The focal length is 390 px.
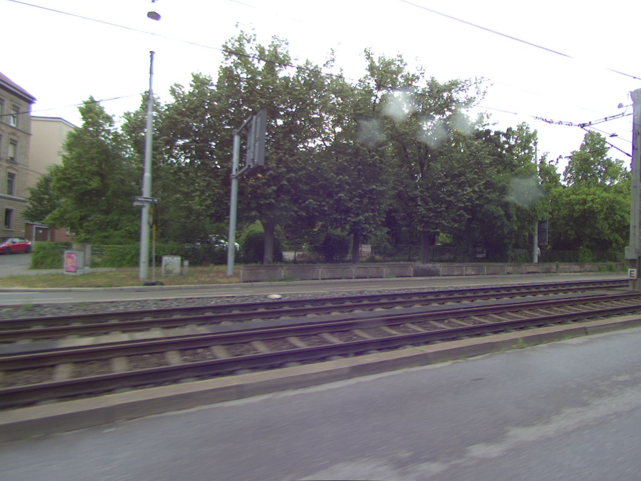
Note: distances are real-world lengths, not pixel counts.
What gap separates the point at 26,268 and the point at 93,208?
18.9ft

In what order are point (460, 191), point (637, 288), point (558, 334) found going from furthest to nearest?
point (460, 191)
point (637, 288)
point (558, 334)

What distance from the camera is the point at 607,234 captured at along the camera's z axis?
3561 cm

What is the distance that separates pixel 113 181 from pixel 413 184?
1974 cm

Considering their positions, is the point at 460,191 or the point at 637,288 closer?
the point at 637,288

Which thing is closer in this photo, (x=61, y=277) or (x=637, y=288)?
(x=637, y=288)

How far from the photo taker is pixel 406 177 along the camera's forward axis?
93.4ft

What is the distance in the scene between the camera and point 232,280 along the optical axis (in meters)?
19.2

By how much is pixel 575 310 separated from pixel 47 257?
2525cm

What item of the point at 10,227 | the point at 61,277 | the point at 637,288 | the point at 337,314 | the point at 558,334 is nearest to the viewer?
the point at 558,334

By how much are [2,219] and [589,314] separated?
161 ft

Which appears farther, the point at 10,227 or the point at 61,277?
the point at 10,227

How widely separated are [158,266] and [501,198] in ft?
74.1

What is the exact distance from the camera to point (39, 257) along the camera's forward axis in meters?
22.6

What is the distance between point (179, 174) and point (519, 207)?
984 inches

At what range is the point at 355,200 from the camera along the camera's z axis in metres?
23.7

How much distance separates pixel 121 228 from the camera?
83.2 feet

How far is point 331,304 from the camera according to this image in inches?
435

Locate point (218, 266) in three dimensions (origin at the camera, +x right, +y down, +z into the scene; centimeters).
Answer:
(-563, 137, 2213)

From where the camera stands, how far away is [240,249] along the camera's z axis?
26.4 m

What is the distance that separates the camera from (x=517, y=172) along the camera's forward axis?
30.2m

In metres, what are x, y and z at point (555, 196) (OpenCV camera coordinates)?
(22.45, -4.06, 36.47)

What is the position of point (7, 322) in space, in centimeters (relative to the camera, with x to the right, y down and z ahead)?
(-605, 154, 796)
